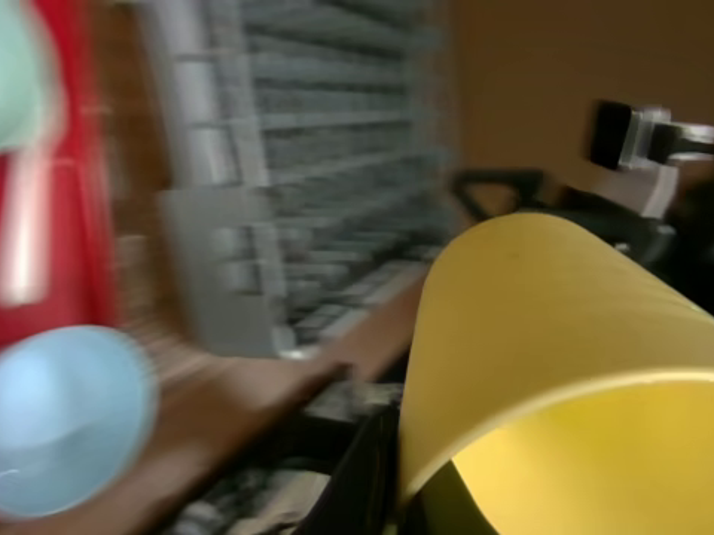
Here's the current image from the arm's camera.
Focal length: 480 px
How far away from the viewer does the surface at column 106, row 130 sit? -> The surface at column 106, row 130 sits about 15.5 inches away.
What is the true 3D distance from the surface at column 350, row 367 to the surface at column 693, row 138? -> 20.8 inches or so.
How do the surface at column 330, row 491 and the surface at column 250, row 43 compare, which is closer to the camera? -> Should be the surface at column 330, row 491.
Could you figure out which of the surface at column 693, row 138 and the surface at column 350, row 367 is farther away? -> the surface at column 350, row 367
